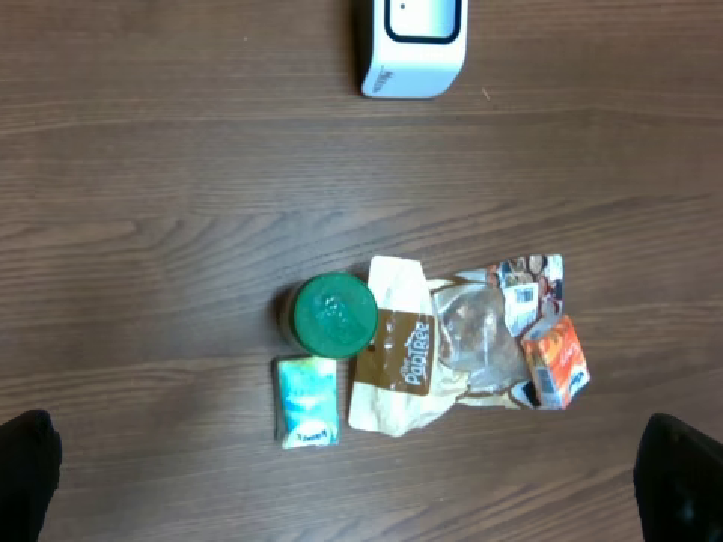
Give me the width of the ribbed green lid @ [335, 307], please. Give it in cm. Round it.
approximately 7 centimeters
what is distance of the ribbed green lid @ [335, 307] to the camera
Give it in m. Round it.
approximately 0.37 meters
